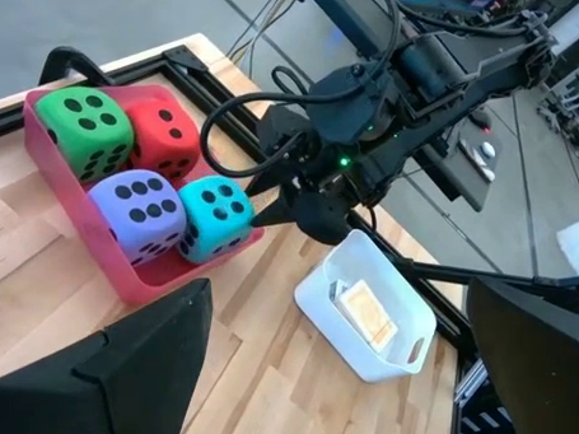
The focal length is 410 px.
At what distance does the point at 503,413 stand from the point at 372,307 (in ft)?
1.41

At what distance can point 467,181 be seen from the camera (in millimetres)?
1073

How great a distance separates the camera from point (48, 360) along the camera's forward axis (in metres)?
0.07

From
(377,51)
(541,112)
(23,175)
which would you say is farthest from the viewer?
(541,112)

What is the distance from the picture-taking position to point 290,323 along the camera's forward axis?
1.843 feet

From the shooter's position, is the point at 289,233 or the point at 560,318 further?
the point at 289,233

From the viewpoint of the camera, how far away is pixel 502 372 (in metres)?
0.09

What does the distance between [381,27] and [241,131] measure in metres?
0.59

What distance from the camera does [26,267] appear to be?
41.0cm

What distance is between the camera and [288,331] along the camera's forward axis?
0.55 m

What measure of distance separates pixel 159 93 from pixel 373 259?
0.39m

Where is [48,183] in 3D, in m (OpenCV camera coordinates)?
(-0.268, -0.037, 0.468)

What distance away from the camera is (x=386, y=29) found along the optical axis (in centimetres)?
108.0

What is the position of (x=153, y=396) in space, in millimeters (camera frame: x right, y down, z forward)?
(-25, 33, 75)

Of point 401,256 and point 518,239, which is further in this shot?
point 518,239

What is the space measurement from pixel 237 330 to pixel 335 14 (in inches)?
33.44

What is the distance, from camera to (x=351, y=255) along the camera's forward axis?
0.63 m

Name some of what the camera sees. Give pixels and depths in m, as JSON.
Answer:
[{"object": "red die", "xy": [164, 126], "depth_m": 0.506}, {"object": "green die", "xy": [87, 121], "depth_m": 0.447}, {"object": "purple die", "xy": [143, 209], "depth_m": 0.427}]
